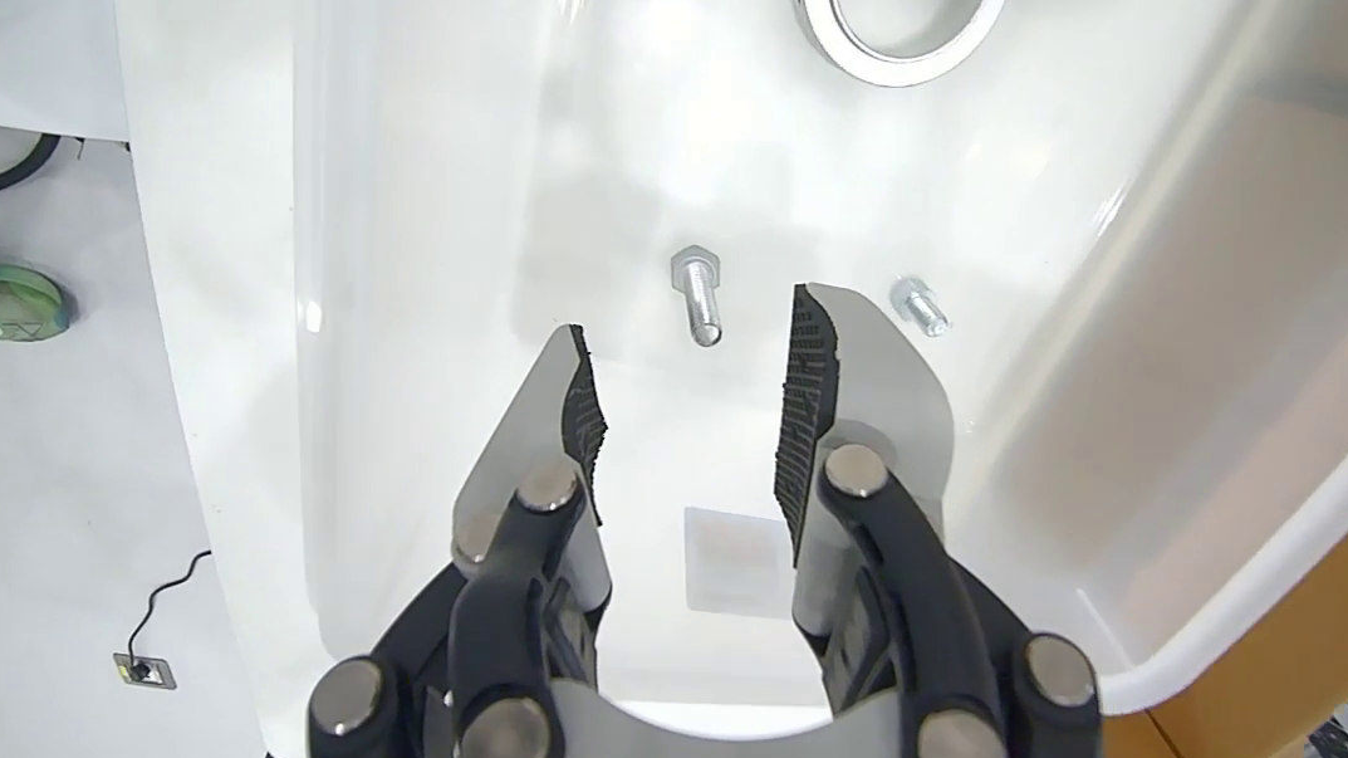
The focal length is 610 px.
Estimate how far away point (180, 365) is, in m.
0.178
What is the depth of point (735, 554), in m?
0.152
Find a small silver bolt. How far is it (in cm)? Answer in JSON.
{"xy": [696, 296], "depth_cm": 17.3}
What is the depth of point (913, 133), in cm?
16.6
